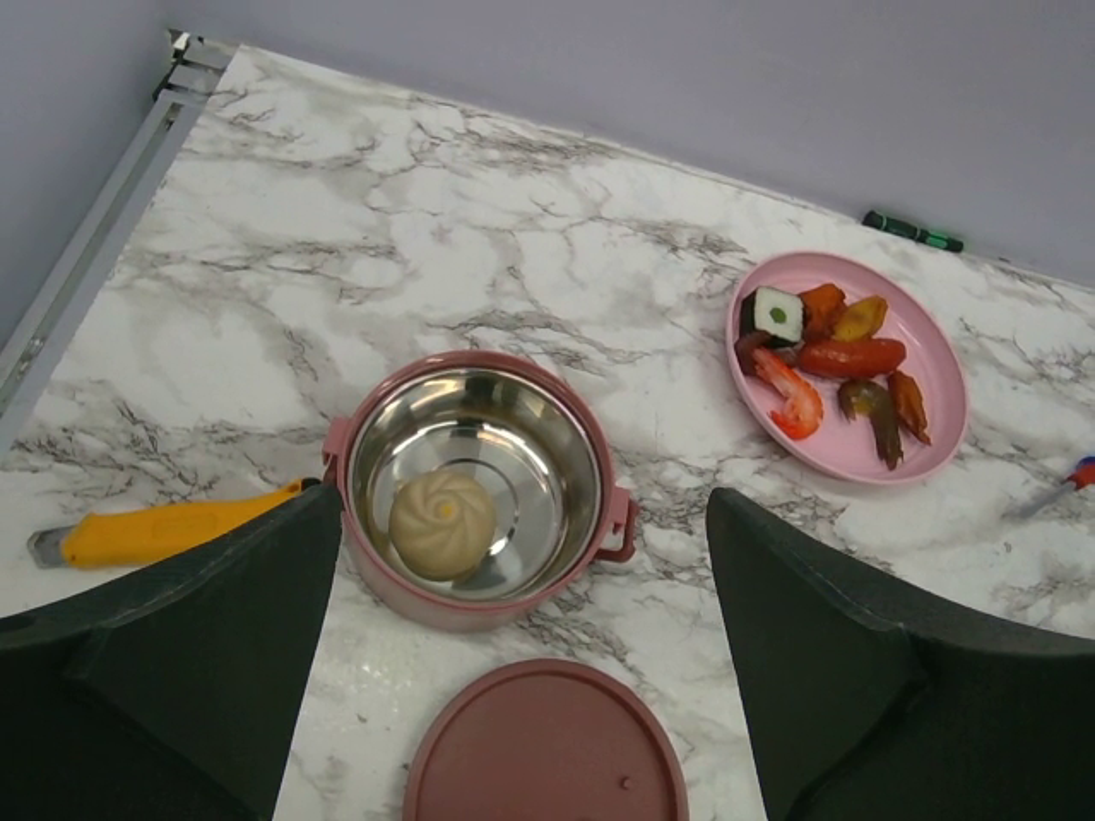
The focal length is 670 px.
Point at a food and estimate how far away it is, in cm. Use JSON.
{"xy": [442, 512], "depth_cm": 35.8}
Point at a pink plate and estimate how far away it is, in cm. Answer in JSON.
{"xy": [842, 448], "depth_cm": 48.7}
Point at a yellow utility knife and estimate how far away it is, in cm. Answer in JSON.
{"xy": [142, 537], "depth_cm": 34.3}
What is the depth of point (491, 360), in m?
0.382
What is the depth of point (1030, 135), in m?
0.531
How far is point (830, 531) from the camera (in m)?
0.460
